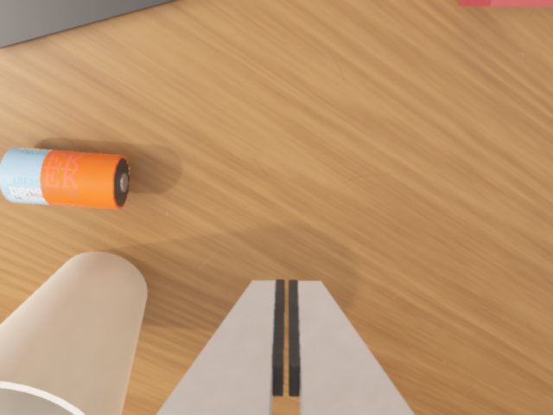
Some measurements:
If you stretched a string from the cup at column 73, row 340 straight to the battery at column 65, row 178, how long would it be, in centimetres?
Around 7.0 centimetres.
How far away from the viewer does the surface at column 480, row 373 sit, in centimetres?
Roughly 28.3 centimetres from the viewpoint.
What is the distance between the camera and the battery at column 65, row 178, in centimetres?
Approximately 19.0 centimetres.
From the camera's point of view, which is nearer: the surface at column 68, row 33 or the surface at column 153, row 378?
Should be the surface at column 68, row 33.
